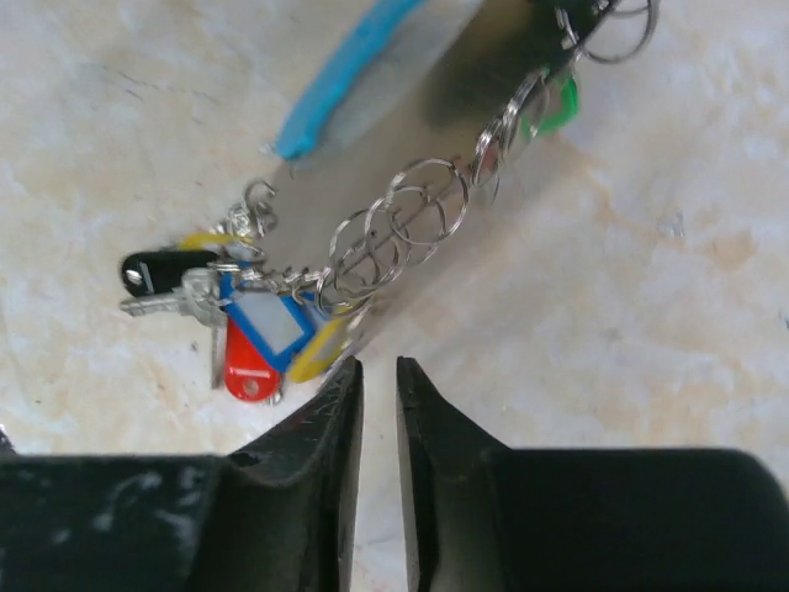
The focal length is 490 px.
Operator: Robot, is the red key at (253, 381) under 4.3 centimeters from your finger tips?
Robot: no
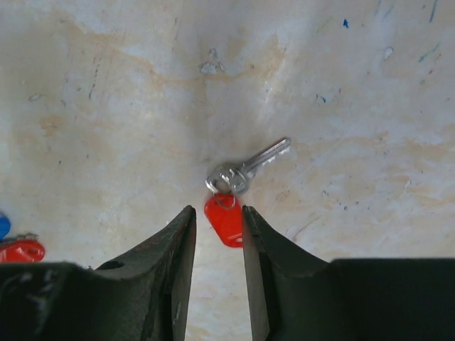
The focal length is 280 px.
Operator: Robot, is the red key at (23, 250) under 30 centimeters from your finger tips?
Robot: yes
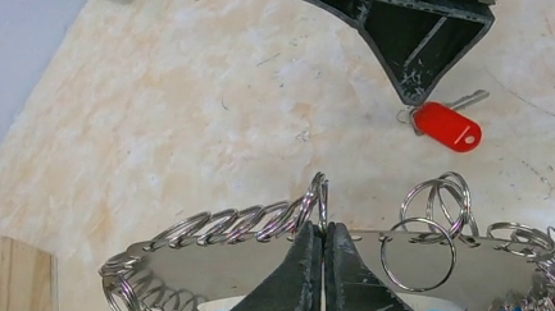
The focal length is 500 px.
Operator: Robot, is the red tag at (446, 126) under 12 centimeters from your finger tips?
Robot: no
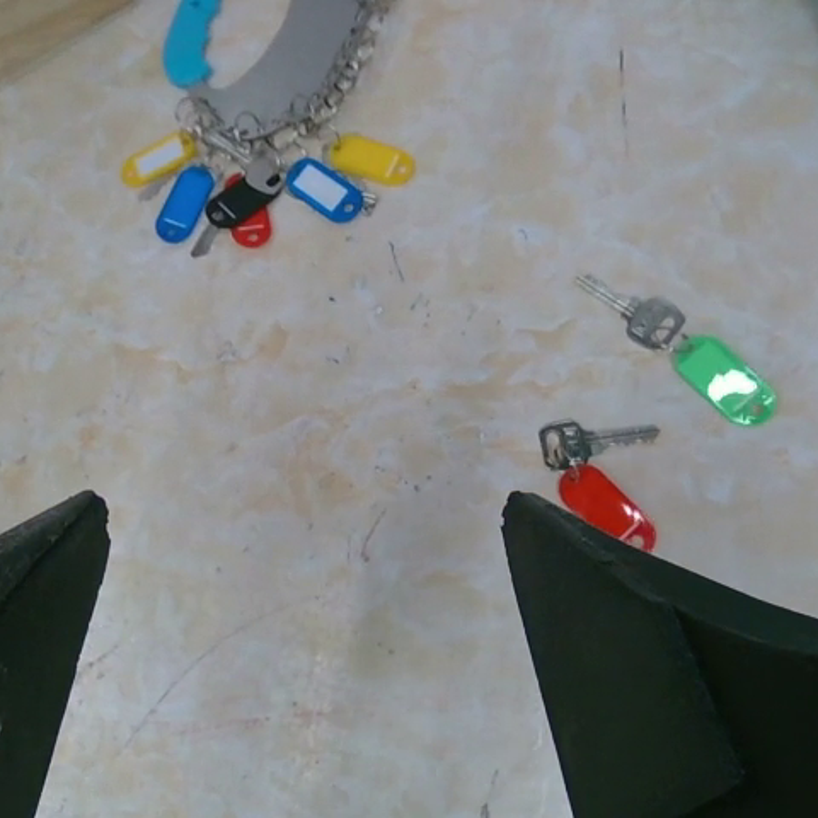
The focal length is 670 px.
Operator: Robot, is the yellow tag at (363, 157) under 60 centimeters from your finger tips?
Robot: yes
